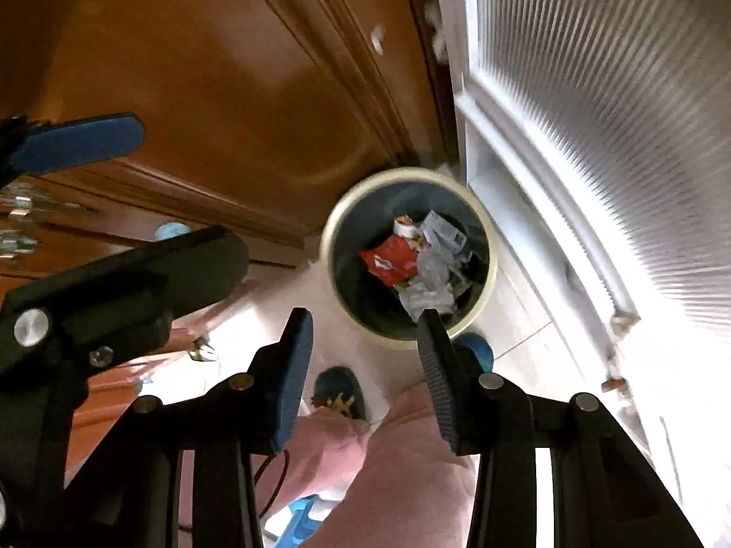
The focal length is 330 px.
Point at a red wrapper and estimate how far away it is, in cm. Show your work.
Pixel: (392, 261)
Endpoints: (370, 272), (413, 250)
Apparent span = √((413 − 370)² + (272 − 250)²) = 48 px
Real span ≈ 8.0 cm
Depth = focal length × real span ÷ apparent span = 330 × 8.0 ÷ 48 = 55.0 cm
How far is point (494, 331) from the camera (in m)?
0.58
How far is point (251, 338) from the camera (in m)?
0.72
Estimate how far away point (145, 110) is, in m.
0.22
